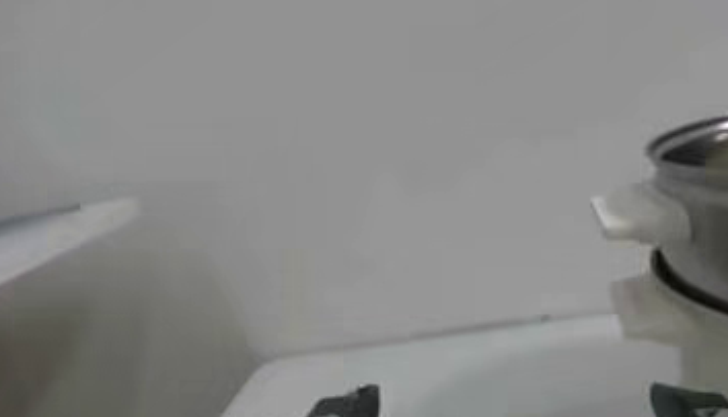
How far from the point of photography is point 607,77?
0.65m

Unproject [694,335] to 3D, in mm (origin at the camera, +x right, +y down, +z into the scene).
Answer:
(177, 68, 337)

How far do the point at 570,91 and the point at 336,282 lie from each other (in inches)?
12.68

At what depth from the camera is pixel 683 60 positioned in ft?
2.07

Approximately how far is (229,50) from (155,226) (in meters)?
0.21

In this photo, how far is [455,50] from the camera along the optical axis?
0.68 metres

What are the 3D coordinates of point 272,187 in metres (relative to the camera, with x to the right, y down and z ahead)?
(-0.093, -0.021, 0.743)

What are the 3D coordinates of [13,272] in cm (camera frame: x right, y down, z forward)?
(-23.9, 4.5, 51.2)

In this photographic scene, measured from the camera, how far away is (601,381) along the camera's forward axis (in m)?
0.56

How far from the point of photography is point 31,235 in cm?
58.9

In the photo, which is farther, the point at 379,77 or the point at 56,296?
the point at 56,296

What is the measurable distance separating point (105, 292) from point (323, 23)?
0.39 meters

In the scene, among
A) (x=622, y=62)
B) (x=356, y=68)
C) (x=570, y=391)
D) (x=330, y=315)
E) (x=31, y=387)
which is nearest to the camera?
(x=570, y=391)

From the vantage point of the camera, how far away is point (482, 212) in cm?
70.6

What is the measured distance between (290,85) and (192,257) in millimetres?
221

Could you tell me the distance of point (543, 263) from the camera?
27.74 inches

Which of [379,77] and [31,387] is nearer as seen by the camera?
[379,77]

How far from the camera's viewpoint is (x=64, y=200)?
0.79m

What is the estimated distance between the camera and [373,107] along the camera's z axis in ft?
2.31

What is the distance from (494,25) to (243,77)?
10.20 inches

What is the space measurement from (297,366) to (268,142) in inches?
9.45

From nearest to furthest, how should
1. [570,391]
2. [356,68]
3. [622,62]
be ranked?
1. [570,391]
2. [622,62]
3. [356,68]

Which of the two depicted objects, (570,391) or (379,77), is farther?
(379,77)
